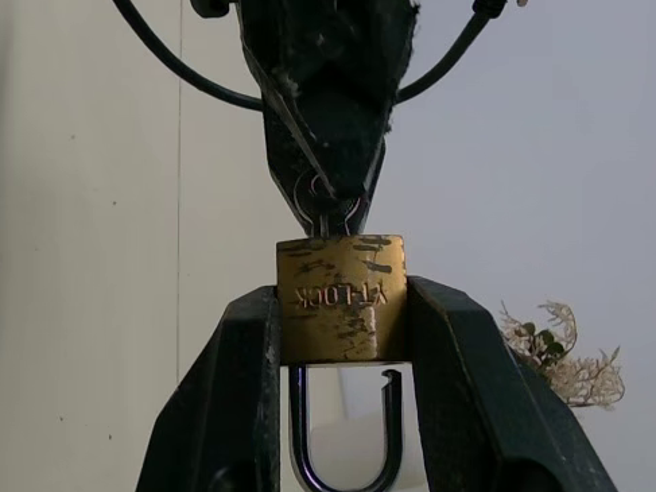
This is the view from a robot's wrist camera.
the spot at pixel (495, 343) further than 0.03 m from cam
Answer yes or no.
yes
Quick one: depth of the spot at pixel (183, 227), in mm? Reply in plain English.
The distance from the camera to the spot at pixel (183, 227) is 373 mm.
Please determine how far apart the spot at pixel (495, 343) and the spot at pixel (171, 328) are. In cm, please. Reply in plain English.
A string stretched from the spot at pixel (495, 343) to the spot at pixel (171, 328) would measure 27.9 cm.
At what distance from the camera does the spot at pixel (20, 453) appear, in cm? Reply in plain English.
From the viewpoint of this photo, the spot at pixel (20, 453) is 19.6 cm away.
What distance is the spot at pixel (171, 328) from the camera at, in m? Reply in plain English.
Relative to the camera, the spot at pixel (171, 328) sits at a depth of 0.323 m.
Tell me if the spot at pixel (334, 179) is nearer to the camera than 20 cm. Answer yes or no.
yes
